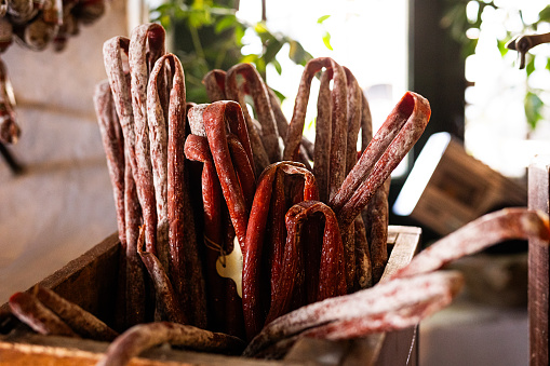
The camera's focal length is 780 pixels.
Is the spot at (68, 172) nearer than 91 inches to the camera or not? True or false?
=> true
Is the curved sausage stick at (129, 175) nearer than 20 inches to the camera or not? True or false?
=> false
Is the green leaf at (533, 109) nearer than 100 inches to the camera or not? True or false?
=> true
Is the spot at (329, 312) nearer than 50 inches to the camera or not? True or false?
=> true
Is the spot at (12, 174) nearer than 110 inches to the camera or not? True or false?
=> true
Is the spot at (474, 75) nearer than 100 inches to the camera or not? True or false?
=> true
